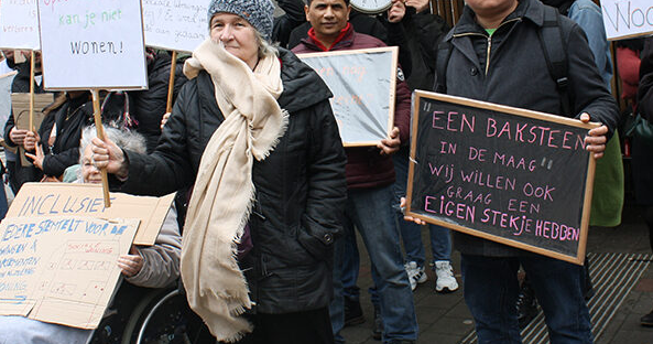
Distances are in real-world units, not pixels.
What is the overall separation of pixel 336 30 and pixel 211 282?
1950 mm

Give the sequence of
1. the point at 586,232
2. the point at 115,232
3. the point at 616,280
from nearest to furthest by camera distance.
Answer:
the point at 586,232 → the point at 115,232 → the point at 616,280

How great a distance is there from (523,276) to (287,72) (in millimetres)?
2849

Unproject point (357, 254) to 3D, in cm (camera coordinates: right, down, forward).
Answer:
(20, 54, 497)

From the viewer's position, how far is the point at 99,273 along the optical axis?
3597 mm

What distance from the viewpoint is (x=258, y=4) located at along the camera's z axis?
3032mm

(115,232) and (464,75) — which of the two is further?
(115,232)

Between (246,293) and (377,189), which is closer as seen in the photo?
(246,293)

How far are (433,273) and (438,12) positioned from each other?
2914 mm

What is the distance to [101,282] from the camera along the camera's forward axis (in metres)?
3.57

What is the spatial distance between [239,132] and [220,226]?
1.20 feet

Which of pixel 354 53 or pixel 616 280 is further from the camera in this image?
pixel 616 280

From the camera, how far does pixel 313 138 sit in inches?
121

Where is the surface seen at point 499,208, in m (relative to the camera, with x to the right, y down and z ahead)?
(0.70, 0.15, 3.01)

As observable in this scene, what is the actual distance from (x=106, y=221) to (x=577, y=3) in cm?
276

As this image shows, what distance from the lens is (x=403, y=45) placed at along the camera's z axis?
485 centimetres

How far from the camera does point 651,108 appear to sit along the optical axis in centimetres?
288

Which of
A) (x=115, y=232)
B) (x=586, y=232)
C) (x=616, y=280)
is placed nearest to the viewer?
(x=586, y=232)

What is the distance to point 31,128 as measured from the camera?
5.08m

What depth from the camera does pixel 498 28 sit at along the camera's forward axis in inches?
117

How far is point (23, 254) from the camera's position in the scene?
3.84 meters

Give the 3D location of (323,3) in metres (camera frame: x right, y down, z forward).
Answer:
(-0.02, -0.96, 4.26)

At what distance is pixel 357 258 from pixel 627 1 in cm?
269
